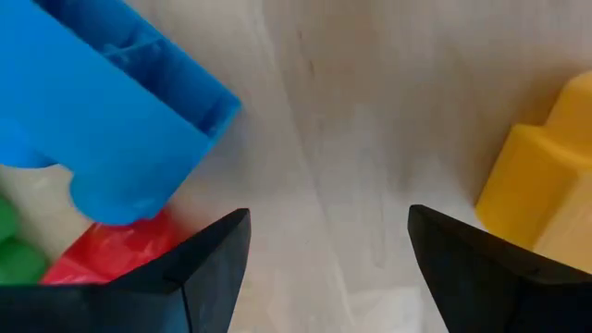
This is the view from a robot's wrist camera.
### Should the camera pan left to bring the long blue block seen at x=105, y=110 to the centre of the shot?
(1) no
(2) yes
2

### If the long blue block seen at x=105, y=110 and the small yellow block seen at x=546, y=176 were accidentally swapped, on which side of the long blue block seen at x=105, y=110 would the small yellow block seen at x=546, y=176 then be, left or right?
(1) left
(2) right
1

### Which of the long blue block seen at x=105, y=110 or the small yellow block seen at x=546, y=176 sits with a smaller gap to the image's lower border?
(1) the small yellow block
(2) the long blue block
1

